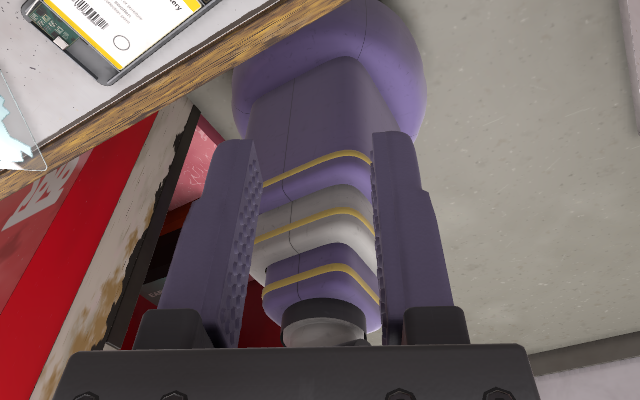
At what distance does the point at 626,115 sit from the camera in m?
1.203

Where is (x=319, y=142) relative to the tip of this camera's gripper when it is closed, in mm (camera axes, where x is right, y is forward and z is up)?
(1, 598, 77)

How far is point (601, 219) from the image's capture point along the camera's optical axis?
4.865 ft

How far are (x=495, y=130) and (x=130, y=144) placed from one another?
35.46 inches

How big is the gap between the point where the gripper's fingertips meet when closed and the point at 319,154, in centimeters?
58.0

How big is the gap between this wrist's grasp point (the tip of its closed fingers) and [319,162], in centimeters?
56.3

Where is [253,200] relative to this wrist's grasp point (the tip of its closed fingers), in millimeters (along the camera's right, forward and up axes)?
(-16, -10, -12)

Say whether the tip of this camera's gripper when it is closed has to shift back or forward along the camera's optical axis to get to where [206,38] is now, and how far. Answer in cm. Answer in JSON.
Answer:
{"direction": "forward", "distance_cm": 20.3}

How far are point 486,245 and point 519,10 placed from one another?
813 millimetres

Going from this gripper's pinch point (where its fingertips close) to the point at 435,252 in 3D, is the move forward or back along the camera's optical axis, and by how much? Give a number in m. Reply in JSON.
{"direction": "back", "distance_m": 0.037}

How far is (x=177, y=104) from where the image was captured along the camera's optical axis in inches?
45.02

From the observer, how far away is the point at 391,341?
9.0 cm

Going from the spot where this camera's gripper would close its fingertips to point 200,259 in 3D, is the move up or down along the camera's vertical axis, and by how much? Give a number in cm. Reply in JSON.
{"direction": "down", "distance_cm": 2.4}

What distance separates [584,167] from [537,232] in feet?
0.940

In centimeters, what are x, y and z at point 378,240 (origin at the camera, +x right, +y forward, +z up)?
(1.3, 10.5, -0.9)

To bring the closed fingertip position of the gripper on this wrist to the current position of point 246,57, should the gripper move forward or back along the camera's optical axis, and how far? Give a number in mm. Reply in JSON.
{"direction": "forward", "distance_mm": 210}

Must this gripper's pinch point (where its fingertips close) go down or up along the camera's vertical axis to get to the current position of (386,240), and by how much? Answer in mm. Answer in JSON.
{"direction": "down", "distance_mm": 20}

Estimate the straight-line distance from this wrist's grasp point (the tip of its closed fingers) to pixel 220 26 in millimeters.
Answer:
234

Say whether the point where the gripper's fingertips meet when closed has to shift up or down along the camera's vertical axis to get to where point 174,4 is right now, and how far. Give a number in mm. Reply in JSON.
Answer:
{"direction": "up", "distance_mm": 117}

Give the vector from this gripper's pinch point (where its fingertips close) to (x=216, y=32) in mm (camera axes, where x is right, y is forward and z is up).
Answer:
(-71, 199, 106)
